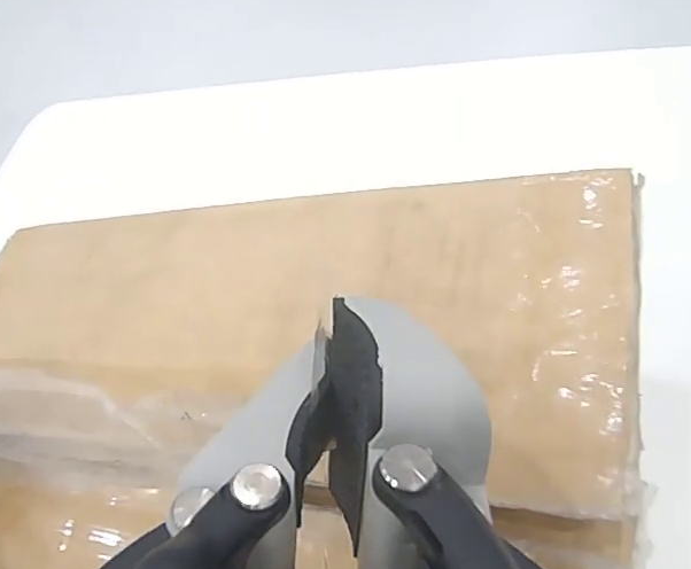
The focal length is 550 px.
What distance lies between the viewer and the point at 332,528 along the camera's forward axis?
0.528 feet

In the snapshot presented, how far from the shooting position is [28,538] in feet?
0.630

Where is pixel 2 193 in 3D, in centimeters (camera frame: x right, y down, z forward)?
(-41.3, -10.7, 66.1)

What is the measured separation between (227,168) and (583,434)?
0.444m

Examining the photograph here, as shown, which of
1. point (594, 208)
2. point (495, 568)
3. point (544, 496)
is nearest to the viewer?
point (495, 568)

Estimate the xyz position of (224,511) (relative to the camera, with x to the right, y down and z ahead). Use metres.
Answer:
(-0.018, 0.034, 0.078)

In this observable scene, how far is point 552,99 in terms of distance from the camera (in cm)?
42.1

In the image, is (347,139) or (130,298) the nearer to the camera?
(130,298)

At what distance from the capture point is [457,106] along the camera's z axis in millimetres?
453

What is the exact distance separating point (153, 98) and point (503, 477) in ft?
2.003

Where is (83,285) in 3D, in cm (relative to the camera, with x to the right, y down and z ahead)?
(-12.4, 0.1, 25.7)

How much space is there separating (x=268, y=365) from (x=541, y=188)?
0.369 ft

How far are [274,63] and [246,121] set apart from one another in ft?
3.954

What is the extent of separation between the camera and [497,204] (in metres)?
0.196

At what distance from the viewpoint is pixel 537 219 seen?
0.186 metres

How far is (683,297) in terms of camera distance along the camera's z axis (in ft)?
1.031

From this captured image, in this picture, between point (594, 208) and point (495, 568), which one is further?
point (594, 208)

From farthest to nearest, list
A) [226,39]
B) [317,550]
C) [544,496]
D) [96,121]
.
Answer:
1. [226,39]
2. [96,121]
3. [317,550]
4. [544,496]

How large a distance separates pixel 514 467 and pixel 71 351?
0.616 ft

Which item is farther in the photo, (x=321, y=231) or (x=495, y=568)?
(x=321, y=231)

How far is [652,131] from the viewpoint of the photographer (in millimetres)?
376

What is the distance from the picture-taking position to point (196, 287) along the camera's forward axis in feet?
0.748

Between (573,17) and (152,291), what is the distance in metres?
1.377
